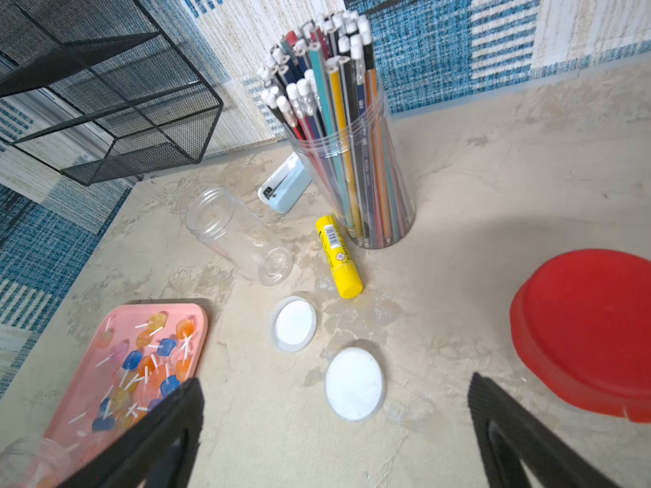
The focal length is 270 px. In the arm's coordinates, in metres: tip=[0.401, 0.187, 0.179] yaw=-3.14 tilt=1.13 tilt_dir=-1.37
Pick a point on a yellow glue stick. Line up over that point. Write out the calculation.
Yellow glue stick: pixel (344, 270)
Going straight down, the gripper lands at: (417, 430)
Gap right in the picture ≈ -0.050 m
Gap up in the picture ≈ 0.130 m
Picture right, in the arm's axes = (cos(yaw), sin(yaw)) = (cos(-3.14), sin(-3.14)) = (-1.000, -0.002)
Picture up, in the arm's axes = (-sin(yaw), cos(yaw)) = (0.002, -1.000)
Move = gap right · picture right + gap up · picture up = -0.050 · (-1.000, -0.002) + 0.130 · (0.002, -1.000) = (0.050, -0.130) m
Target = tip + move = (0.401, 0.187) + (0.050, -0.130) = (0.451, 0.057) m
Length of the move = √(0.050² + (-0.130)²) = 0.139 m
Lined up to begin with (within 0.02 m)? 0.139 ≥ 0.02, so no
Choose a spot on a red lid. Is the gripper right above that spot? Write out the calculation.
Red lid: pixel (615, 332)
Going straight down, the gripper lands at: (417, 430)
Gap right in the picture ≈ 0.109 m
Gap up in the picture ≈ 0.027 m
Picture right, in the arm's axes = (cos(yaw), sin(yaw)) = (cos(-3.14), sin(-3.14)) = (-1.000, -0.002)
Picture up, in the arm's axes = (-sin(yaw), cos(yaw)) = (0.002, -1.000)
Move = gap right · picture right + gap up · picture up = 0.109 · (-1.000, -0.002) + 0.027 · (0.002, -1.000) = (-0.109, -0.027) m
Target = tip + move = (0.401, 0.187) + (-0.109, -0.027) = (0.292, 0.160) m
Length of the move = √((-0.109)² + (-0.027)²) = 0.112 m
Lined up (within 0.02 m)? 0.112 ≥ 0.02, so no
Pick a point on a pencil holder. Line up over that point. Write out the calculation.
Pencil holder: pixel (349, 160)
Going straight down, the gripper lands at: (417, 430)
Gap right in the picture ≈ -0.006 m
Gap up in the picture ≈ 0.158 m
Picture right, in the arm's axes = (cos(yaw), sin(yaw)) = (cos(-3.14), sin(-3.14)) = (-1.000, -0.002)
Picture up, in the arm's axes = (-sin(yaw), cos(yaw)) = (0.002, -1.000)
Move = gap right · picture right + gap up · picture up = -0.006 · (-1.000, -0.002) + 0.158 · (0.002, -1.000) = (0.006, -0.158) m
Target = tip + move = (0.401, 0.187) + (0.006, -0.158) = (0.407, 0.029) m
Length of the move = √(0.006² + (-0.158)²) = 0.158 m
Lined up to begin with (within 0.02 m)? 0.158 ≥ 0.02, so no
